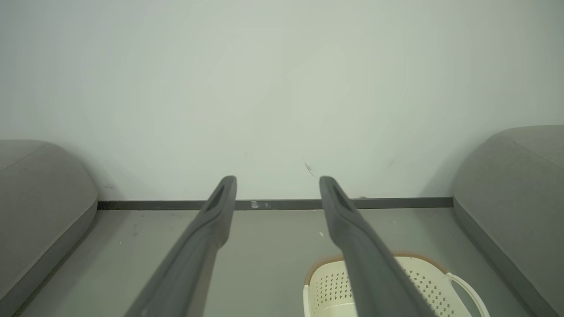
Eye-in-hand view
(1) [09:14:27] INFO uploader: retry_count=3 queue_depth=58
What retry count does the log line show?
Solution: 3
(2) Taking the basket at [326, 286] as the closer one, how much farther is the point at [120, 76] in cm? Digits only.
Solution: 10.5
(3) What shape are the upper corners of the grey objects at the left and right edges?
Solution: Rounded
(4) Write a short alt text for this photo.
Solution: Gripper reaching over a floor near a white wall
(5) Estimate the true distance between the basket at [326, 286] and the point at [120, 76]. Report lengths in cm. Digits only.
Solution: 74.1
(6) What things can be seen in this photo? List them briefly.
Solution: Gripper fingers, a basket, two grey padded objects, wall, floor
